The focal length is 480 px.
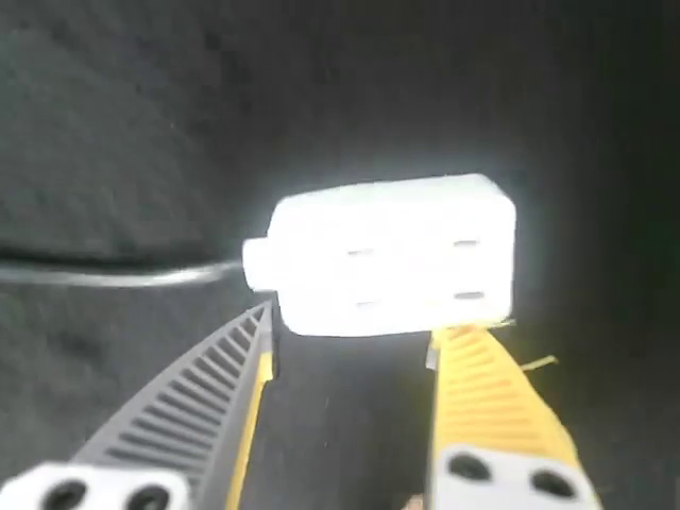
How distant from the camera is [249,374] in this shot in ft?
0.331

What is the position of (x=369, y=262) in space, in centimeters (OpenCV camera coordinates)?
(0.8, 0.3, 9.8)

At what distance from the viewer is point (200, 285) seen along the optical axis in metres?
0.127

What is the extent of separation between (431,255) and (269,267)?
3.4cm

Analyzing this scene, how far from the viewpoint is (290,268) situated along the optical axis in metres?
0.099

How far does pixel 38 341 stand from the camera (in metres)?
0.131

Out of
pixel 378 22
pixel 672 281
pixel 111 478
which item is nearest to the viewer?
pixel 111 478

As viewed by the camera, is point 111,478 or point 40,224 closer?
point 111,478

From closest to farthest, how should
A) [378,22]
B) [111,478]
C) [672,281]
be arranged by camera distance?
[111,478] → [378,22] → [672,281]

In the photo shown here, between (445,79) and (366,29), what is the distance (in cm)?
2.1

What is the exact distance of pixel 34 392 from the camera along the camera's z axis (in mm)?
138

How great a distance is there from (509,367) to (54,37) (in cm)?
11.8

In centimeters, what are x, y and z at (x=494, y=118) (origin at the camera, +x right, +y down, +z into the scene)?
(3.9, -3.0, 11.4)

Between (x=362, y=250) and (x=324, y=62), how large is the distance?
1.77 inches

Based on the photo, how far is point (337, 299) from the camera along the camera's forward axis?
0.102m

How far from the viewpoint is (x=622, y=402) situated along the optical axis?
0.473ft

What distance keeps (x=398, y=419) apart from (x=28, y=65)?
0.436 ft

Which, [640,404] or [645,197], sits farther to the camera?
[640,404]

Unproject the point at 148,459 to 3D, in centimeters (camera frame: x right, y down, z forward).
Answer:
(-2.9, 3.4, 7.8)

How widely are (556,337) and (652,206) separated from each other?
0.042m

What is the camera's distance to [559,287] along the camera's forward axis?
0.428 feet

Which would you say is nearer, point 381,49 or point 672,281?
point 381,49

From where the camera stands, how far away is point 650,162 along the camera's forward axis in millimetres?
117
